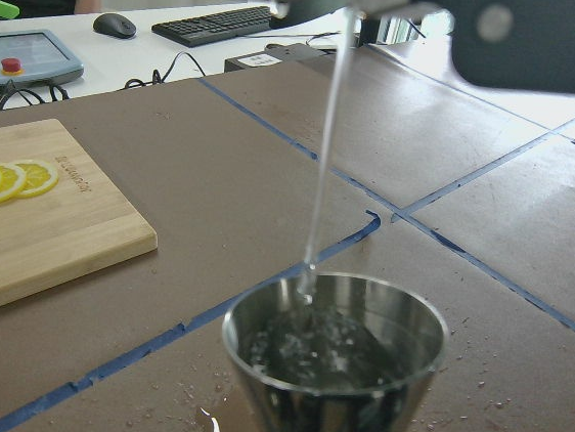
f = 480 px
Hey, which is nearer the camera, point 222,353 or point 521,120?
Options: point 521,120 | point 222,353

point 222,353

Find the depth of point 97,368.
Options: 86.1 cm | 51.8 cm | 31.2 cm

31.2 cm

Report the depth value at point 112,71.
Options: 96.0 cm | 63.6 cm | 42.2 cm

96.0 cm

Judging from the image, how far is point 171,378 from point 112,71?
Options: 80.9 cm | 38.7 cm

80.9 cm

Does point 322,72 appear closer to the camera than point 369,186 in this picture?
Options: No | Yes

No

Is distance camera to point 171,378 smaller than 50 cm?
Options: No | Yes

Yes

